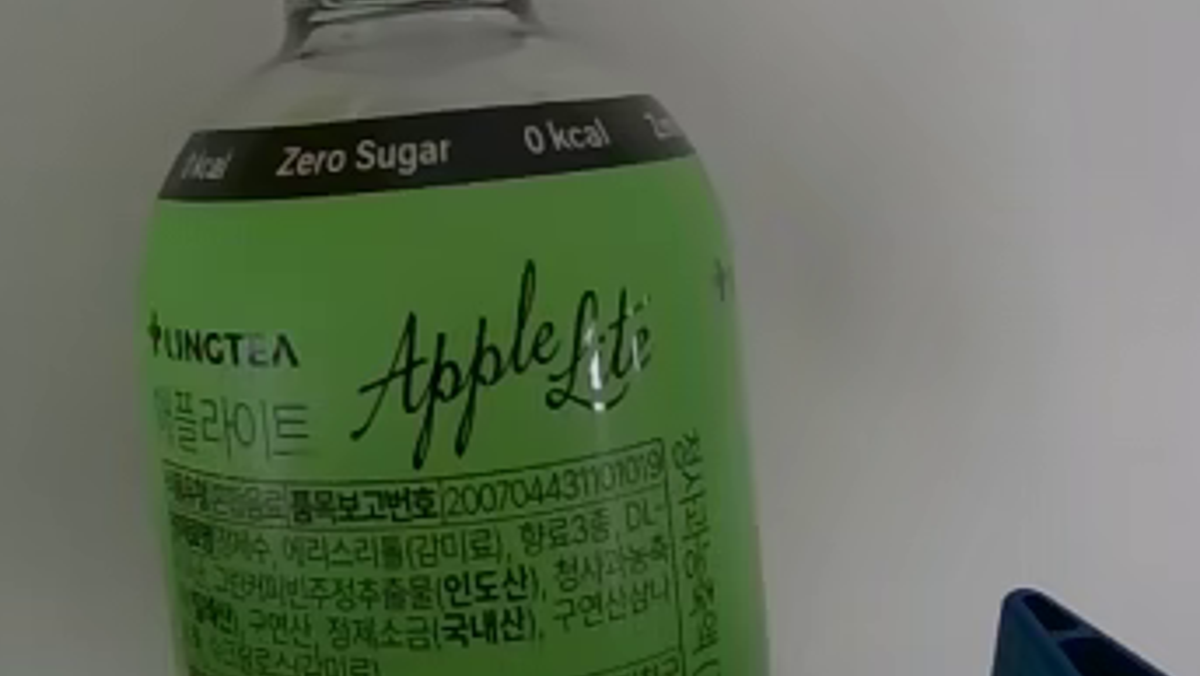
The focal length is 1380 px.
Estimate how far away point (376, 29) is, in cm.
13.3
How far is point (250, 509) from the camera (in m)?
0.122
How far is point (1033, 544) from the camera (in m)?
0.193
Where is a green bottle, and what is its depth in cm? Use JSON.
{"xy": [481, 632], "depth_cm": 11.8}
